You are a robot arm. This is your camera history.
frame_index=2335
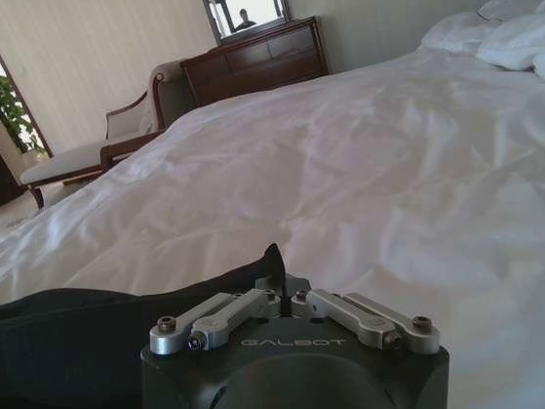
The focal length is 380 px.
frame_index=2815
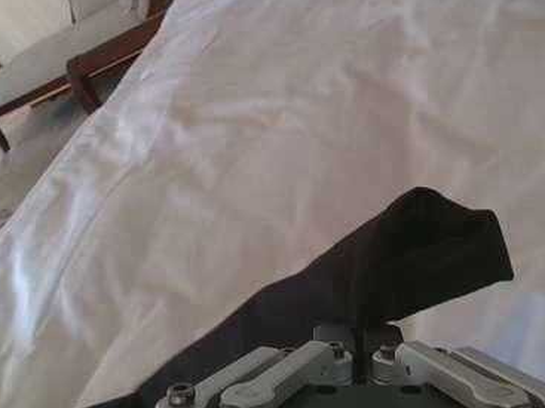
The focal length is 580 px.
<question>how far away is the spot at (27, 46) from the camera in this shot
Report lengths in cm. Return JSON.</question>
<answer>{"value_cm": 427}</answer>
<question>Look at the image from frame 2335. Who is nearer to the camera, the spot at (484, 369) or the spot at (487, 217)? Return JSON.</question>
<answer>{"value": "spot at (484, 369)"}</answer>
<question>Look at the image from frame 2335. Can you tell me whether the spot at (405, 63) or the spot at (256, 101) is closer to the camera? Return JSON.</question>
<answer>{"value": "spot at (405, 63)"}</answer>
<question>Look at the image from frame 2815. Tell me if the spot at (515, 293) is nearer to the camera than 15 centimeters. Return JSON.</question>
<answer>{"value": false}</answer>
